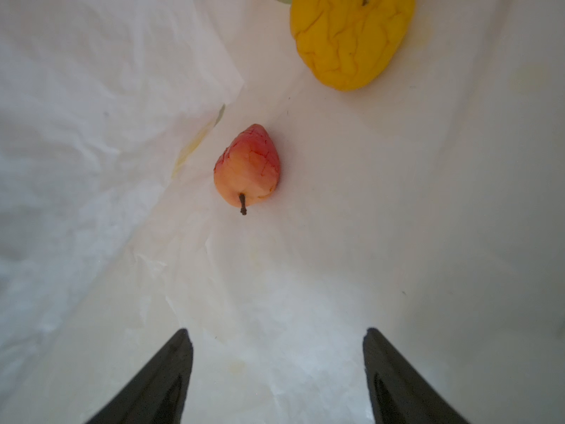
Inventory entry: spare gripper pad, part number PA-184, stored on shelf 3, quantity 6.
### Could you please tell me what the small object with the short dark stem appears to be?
A small red-orange fruit

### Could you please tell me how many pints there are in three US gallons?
There are 24 US pints in three US gallons.

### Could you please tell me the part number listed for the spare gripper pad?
The part number listed for the spare gripper pad is PA-184.

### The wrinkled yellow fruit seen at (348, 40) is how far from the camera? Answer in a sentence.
The z-distance from the camera to the wrinkled yellow fruit seen at (348, 40) is 12.5 cm.

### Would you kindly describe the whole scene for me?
The photo looks onto a pale, whitish surface that resembles a sheet or liner. A small red-orange fruit with a dark stem lies on it, and a wrinkled yellow object is partly cut off at the top edge. Two dark gripper fingers reach in from the bottom.

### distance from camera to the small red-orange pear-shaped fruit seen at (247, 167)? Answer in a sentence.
The distance from the camera to the small red-orange pear-shaped fruit seen at (247, 167) is 17.3 cm.

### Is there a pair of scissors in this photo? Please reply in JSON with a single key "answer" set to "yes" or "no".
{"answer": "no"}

